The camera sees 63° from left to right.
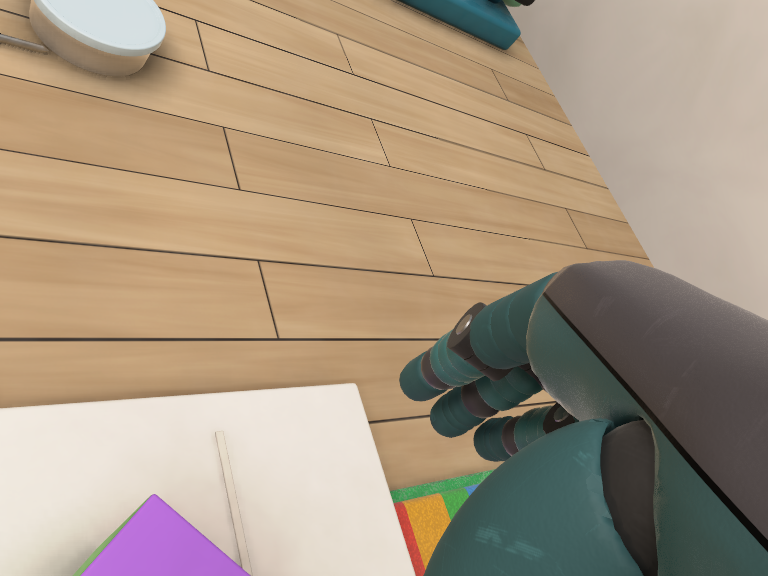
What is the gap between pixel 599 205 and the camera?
1.110 meters

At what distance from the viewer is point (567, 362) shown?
0.104m

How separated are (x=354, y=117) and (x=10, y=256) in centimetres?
46.0

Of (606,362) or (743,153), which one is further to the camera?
(743,153)

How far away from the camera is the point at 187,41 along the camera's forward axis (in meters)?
0.668

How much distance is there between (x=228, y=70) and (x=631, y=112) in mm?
1242

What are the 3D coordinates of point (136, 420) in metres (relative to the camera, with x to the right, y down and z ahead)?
(-0.159, 0.085, 0.404)

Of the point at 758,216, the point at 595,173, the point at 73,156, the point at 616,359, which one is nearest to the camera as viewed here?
the point at 616,359

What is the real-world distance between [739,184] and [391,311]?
1.130 meters

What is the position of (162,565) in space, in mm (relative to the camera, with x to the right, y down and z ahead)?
(-97, 122, 275)

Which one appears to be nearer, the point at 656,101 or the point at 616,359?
the point at 616,359

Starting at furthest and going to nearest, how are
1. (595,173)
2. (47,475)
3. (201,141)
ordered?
(595,173) → (201,141) → (47,475)

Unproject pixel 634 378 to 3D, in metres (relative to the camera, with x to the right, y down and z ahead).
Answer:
(0.034, 0.012, 0.085)

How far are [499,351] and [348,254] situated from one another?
1.611 ft

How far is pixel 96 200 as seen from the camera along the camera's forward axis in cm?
49.4

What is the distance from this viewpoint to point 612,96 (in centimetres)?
165.0

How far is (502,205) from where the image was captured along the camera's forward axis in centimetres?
89.3

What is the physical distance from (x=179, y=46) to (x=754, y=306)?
1276 millimetres

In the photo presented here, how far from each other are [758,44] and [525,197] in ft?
2.796

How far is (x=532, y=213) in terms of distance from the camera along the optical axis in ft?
3.072

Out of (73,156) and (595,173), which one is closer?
(73,156)

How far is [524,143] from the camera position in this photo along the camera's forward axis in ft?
3.477

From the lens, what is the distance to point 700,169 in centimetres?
146.7
